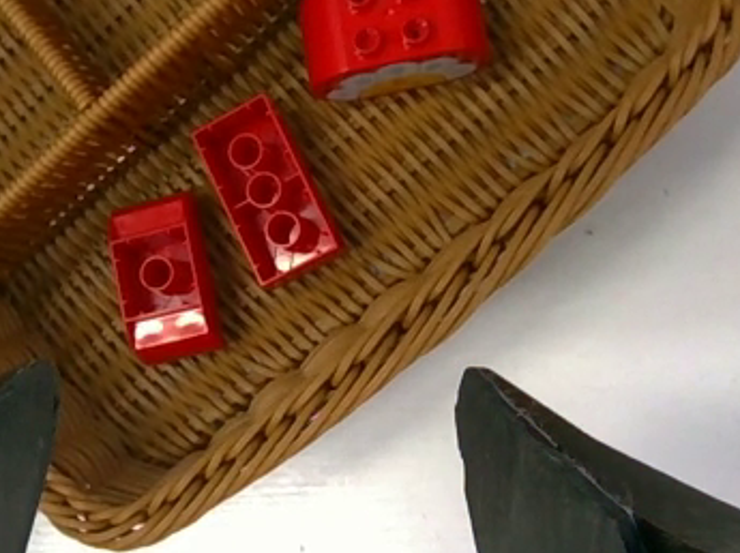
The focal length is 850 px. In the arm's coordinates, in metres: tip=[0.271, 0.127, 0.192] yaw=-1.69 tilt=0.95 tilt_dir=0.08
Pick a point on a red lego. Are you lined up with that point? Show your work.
Red lego: at (402, 28)
Going straight down, the gripper lands at: (375, 358)
Gap right in the picture ≈ 0.008 m
Gap up in the picture ≈ 0.107 m
Picture right, in the arm's axes = (cos(yaw), sin(yaw)) = (cos(-1.69), sin(-1.69)) = (-0.119, -0.993)
Picture up, in the arm's axes = (-sin(yaw), cos(yaw)) = (0.993, -0.119)
Move = gap right × picture right + gap up × picture up = 0.008 × (-0.119, -0.993) + 0.107 × (0.993, -0.119) = (0.105, -0.021) m
New position = tip + move = (0.271, 0.127) + (0.105, -0.021) = (0.376, 0.106) m
Length of the move = √(0.105² + (-0.021)²) = 0.107 m
Lined up (within 0.02 m)? 0.107 ≥ 0.02, so no
